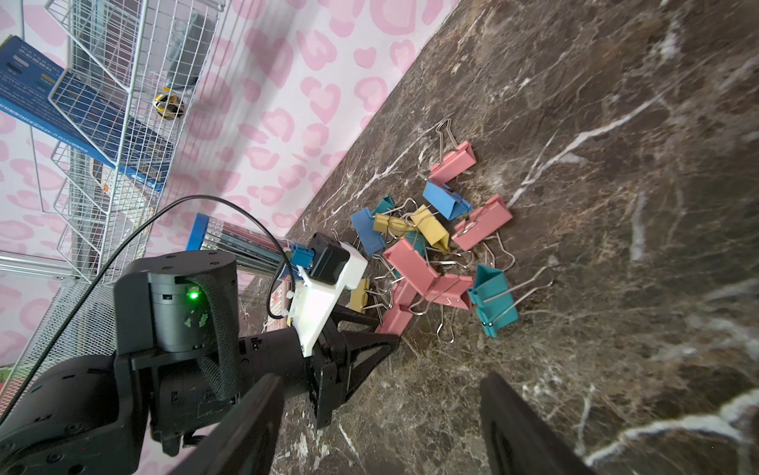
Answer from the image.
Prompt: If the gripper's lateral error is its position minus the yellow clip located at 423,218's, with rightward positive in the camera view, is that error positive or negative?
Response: negative

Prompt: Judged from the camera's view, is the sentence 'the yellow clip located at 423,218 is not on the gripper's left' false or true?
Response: true

